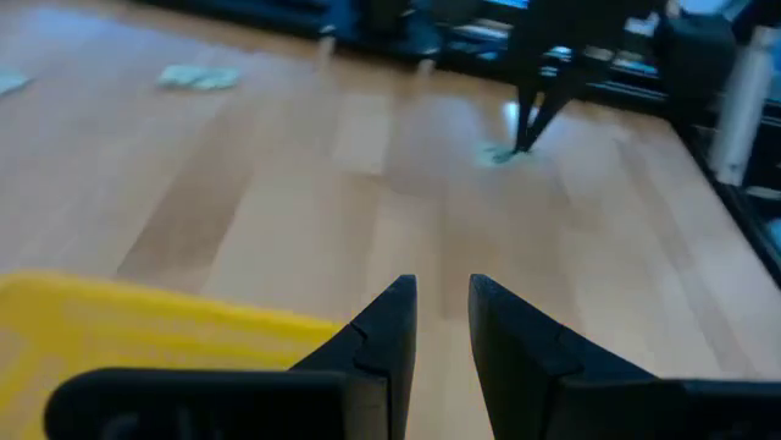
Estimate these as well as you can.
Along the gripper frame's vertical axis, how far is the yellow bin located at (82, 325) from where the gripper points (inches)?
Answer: down 1.7 inches
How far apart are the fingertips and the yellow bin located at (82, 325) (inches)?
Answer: 6.2 inches
